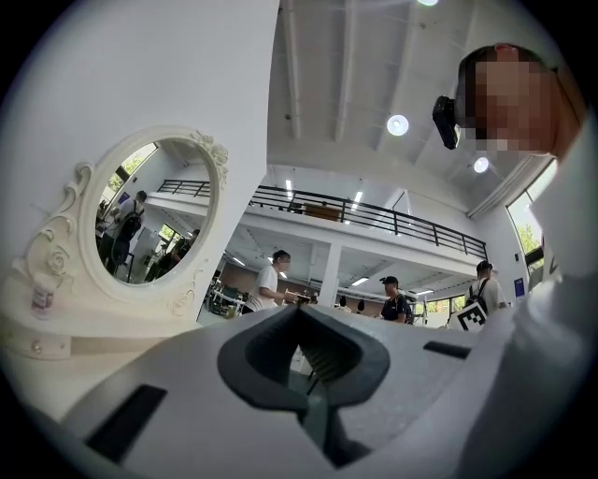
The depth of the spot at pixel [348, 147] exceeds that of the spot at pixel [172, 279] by 3.5 metres.
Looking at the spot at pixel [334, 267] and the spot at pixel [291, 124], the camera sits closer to the spot at pixel [334, 267].
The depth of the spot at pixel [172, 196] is 3.6 metres.
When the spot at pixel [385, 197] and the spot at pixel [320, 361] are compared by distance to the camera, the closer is the spot at pixel [320, 361].
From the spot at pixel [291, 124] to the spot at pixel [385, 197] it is 4.0 metres.
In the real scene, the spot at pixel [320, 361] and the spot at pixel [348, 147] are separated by 5.1 metres, point to point.
